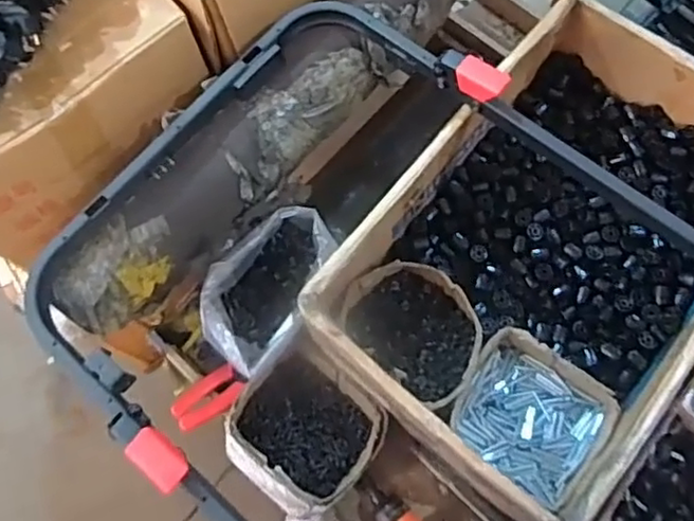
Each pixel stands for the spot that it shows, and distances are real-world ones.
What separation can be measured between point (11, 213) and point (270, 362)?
1.123 feet

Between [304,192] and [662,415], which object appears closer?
[662,415]

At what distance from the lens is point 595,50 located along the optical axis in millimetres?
858

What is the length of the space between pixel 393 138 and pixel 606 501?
518mm

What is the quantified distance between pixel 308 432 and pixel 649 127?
0.57 meters

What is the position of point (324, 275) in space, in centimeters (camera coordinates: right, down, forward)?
(-2.2, 1.2, 72.0)

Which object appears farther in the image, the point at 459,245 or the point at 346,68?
the point at 459,245

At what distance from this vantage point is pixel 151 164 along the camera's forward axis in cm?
73.8

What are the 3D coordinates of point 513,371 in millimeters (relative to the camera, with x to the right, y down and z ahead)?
(198, 125, 827)

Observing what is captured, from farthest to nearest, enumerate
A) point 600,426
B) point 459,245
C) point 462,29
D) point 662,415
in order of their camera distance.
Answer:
point 462,29 > point 459,245 > point 600,426 > point 662,415

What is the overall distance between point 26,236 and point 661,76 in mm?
801

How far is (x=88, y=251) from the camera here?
2.426ft

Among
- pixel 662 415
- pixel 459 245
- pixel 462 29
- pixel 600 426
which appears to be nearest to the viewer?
pixel 662 415

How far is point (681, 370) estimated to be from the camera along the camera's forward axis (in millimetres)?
697

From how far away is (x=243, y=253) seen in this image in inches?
32.50

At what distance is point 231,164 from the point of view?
766mm

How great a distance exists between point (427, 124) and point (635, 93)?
11.05 inches

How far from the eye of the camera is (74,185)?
83.3 centimetres

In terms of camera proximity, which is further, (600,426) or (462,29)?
(462,29)

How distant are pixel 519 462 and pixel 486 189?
0.33 meters

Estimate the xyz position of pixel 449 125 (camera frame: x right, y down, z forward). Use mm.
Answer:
(116, -154, 758)

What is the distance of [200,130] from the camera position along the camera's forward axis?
0.77 metres

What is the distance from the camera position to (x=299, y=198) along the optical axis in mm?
854
